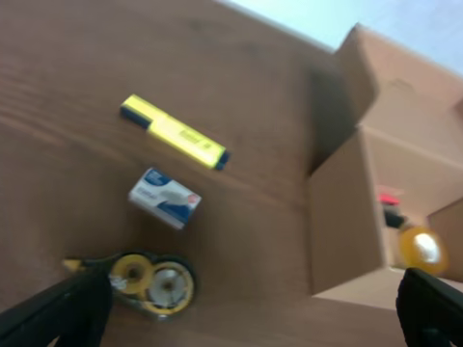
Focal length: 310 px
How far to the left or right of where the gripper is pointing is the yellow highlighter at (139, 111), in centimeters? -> left 11.0 cm
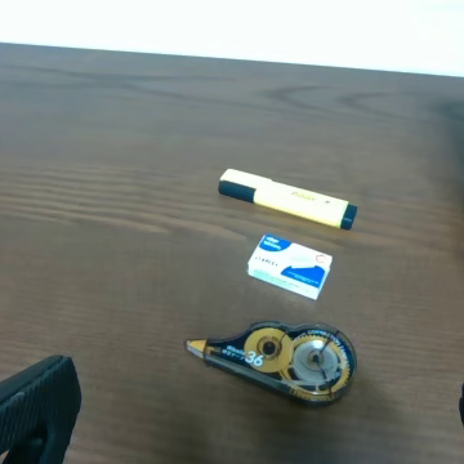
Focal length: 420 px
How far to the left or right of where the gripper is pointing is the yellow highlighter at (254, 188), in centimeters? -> left 1.1 cm
